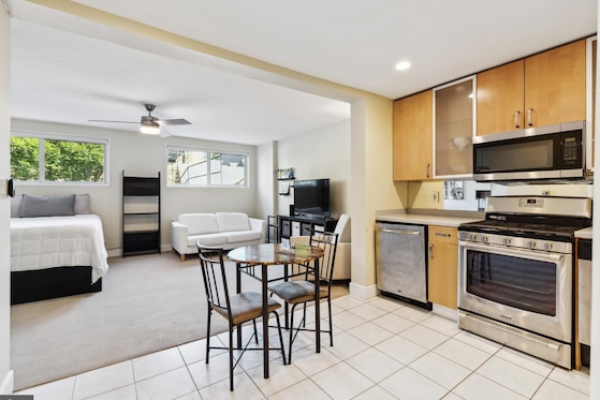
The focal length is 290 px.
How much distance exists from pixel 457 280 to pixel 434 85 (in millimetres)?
2065

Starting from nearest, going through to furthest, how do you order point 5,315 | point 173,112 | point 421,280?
point 5,315 → point 421,280 → point 173,112

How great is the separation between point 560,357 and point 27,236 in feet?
17.3

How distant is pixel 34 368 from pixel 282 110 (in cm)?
391

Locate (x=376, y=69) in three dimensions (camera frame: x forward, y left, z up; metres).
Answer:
(2.79, -0.74, 1.27)

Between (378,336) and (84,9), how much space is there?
10.8ft

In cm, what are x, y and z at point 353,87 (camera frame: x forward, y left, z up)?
(329, -61, 129)

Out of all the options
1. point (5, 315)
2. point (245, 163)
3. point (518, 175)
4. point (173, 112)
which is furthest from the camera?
point (245, 163)

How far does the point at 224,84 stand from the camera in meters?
3.43

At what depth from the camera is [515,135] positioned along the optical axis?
101 inches

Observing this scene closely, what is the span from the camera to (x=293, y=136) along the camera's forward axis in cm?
644

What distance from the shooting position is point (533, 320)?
227 cm

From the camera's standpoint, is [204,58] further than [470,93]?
No

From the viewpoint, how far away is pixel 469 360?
225cm

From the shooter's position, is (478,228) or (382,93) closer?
(478,228)

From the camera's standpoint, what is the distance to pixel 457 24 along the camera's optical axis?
2042mm

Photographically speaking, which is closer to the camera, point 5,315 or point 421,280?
point 5,315

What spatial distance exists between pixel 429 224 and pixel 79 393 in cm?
310

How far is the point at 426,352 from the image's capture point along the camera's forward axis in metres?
2.37

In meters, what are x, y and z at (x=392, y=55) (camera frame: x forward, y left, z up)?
(2.51, -0.81, 1.27)

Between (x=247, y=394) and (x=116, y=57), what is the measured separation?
3.08m

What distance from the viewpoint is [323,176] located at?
565cm

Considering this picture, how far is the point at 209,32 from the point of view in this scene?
217cm
